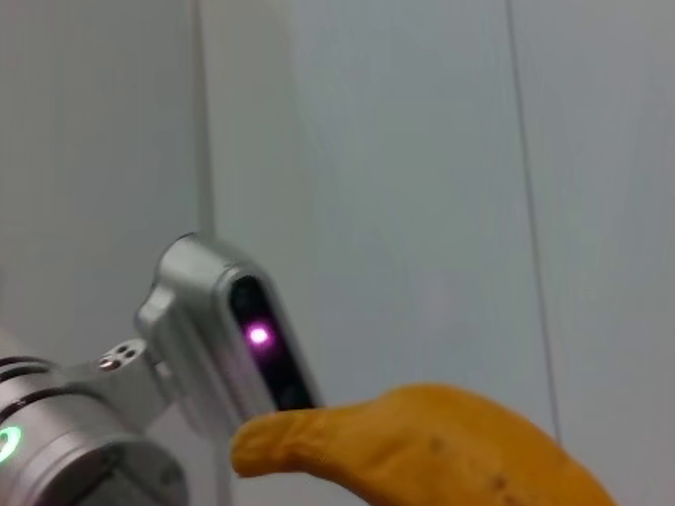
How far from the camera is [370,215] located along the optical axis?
2.835ft

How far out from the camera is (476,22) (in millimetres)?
696

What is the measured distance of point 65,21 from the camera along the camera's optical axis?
4.586 feet

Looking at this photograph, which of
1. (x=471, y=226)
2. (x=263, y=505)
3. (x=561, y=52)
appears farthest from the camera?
(x=263, y=505)

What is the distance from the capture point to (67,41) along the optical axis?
1.394 meters

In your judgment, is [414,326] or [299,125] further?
[299,125]

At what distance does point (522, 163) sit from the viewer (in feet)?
2.149

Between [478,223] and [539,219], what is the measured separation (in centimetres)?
7.3

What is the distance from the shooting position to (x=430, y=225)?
768mm

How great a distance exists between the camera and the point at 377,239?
85.6 centimetres

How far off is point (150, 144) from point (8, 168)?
0.635ft

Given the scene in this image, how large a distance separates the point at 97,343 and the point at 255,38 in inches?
19.37

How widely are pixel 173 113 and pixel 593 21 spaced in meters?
0.928

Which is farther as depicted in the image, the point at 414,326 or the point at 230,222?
the point at 230,222

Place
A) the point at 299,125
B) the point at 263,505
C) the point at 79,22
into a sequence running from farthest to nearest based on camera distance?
the point at 79,22, the point at 263,505, the point at 299,125

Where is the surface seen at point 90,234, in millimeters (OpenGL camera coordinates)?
(-346, 26, -1373)

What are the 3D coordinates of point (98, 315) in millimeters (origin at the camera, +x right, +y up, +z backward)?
(-333, -87, -1363)

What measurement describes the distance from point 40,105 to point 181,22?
23.5 centimetres

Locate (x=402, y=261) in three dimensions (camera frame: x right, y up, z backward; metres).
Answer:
(0.055, -0.007, -0.815)

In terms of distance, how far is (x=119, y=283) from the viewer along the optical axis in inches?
54.09

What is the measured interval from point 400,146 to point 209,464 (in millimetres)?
721

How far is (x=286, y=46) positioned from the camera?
1.048 meters

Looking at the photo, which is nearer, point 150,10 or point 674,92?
point 674,92
